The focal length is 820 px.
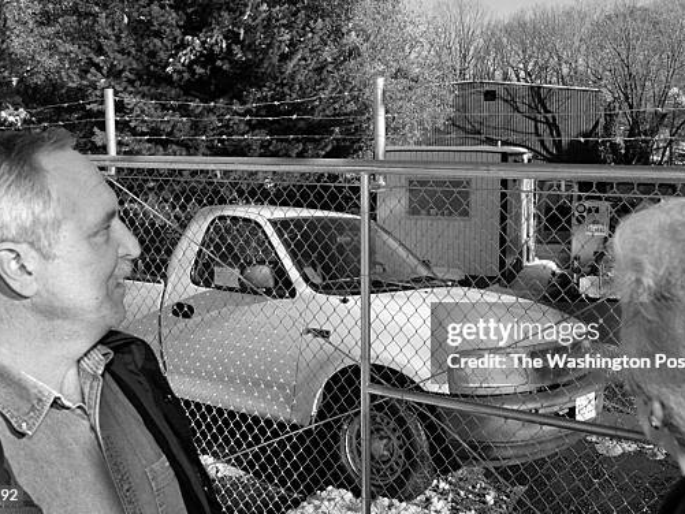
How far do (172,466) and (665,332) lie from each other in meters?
1.17

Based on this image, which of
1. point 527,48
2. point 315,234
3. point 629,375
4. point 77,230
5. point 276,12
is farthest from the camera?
point 527,48

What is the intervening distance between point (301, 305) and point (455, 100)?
18.1m

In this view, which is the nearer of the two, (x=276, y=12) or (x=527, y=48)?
(x=276, y=12)

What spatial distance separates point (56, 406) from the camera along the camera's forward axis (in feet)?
5.77

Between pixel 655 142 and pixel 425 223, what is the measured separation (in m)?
15.3

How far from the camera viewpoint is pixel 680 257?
127 centimetres

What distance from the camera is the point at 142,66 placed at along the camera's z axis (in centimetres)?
1338

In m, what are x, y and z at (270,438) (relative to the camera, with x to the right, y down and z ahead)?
(-0.48, 1.21, 5.44)

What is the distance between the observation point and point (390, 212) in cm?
1013

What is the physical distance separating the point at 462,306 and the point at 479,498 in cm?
111

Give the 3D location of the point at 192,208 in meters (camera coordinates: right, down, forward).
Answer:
(-1.20, -0.39, 6.55)

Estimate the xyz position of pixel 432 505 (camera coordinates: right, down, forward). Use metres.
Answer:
(0.49, 1.34, 4.39)

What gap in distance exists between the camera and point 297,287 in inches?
194

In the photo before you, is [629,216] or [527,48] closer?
[629,216]

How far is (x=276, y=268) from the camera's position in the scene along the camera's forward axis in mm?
5066

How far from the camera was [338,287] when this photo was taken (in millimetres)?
4907

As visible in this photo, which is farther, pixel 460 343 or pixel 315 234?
pixel 315 234

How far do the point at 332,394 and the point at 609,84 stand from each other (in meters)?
31.4

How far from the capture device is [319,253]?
202 inches

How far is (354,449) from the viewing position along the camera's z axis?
14.8ft

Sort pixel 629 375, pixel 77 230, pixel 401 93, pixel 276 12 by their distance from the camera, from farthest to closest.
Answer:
pixel 401 93 → pixel 276 12 → pixel 77 230 → pixel 629 375

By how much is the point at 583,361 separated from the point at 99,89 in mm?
10764
